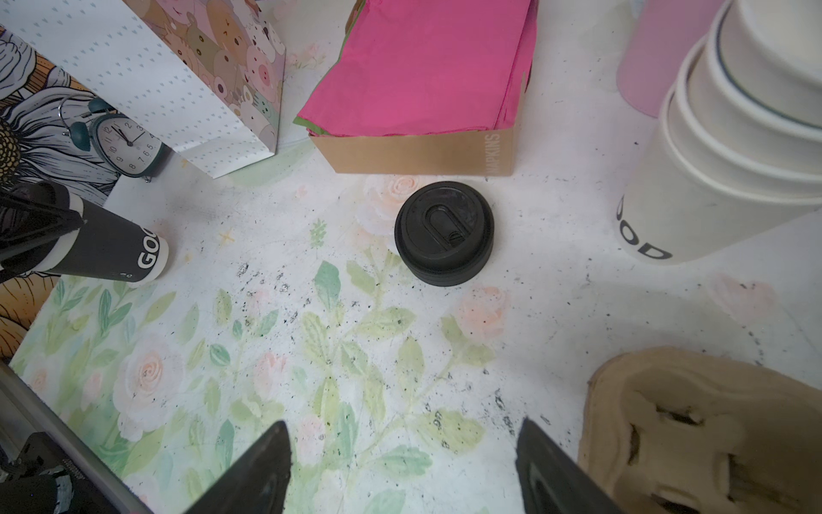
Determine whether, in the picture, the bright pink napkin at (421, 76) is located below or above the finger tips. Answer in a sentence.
In the picture, the bright pink napkin at (421, 76) is above the finger tips.

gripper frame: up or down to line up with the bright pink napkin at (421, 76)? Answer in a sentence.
To aim directly at the bright pink napkin at (421, 76), the end effector must shift, in its own frame, up.

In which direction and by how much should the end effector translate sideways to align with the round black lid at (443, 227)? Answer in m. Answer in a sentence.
The horizontal offset in the image from the tool tip to the round black lid at (443, 227) is 0.033 m right.

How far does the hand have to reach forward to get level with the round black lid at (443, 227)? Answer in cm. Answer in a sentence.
The axial distance from the jaws to the round black lid at (443, 227) is 17.6 cm.

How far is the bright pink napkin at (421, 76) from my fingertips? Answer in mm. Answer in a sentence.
From the end effector fingertips to the bright pink napkin at (421, 76) it is 318 mm.

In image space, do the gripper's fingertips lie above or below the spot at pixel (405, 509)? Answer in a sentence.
In the image, the gripper's fingertips are above the spot at pixel (405, 509).

